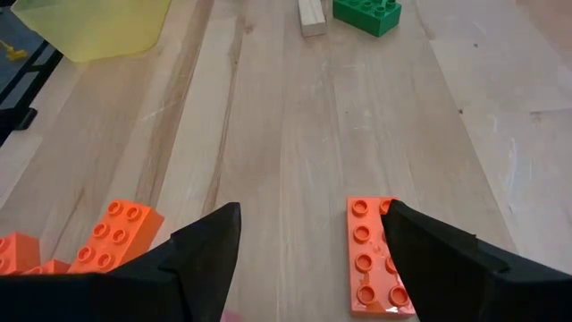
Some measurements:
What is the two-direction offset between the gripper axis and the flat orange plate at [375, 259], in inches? Right 1.5 in, then down 1.9 in.
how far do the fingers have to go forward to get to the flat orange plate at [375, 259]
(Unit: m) 0.031 m.
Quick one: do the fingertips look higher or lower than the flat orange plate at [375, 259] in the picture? Higher.
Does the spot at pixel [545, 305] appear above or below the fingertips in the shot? Below.
